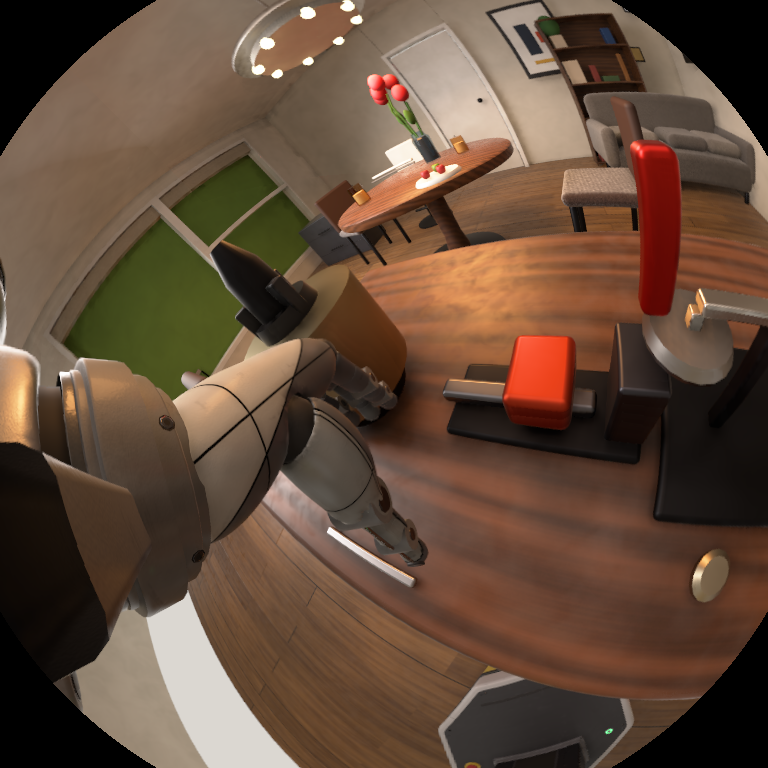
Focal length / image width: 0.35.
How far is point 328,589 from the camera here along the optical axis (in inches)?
40.25

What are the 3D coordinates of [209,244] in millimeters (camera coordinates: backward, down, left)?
(-3033, -2073, 2593)

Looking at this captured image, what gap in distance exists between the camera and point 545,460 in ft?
0.678

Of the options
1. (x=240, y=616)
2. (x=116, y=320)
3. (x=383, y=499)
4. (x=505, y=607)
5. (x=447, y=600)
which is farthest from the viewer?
(x=116, y=320)

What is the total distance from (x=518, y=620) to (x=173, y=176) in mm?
4749

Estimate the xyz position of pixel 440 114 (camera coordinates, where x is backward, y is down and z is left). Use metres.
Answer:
(-2.196, -3.527, -0.739)

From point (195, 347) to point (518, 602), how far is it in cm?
413.1

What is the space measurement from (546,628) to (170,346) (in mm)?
4153

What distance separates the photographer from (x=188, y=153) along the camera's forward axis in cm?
205.3

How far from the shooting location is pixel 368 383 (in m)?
0.177

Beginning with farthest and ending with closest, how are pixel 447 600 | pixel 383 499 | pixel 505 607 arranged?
pixel 447 600 → pixel 505 607 → pixel 383 499

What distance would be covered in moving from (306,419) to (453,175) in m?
1.354

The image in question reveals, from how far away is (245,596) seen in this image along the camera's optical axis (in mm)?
1225

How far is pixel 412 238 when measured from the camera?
2666mm

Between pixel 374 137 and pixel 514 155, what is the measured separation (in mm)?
2085

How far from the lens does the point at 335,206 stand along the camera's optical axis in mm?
2404

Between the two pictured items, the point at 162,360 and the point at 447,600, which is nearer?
the point at 447,600

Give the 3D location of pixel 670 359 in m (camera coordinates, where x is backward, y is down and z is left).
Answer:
(-0.082, -0.013, -0.149)

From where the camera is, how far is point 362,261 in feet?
10.043

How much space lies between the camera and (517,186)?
2177 mm

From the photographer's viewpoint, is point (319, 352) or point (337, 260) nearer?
point (319, 352)

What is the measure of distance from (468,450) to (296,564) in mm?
1442

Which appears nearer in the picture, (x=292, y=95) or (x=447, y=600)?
(x=447, y=600)
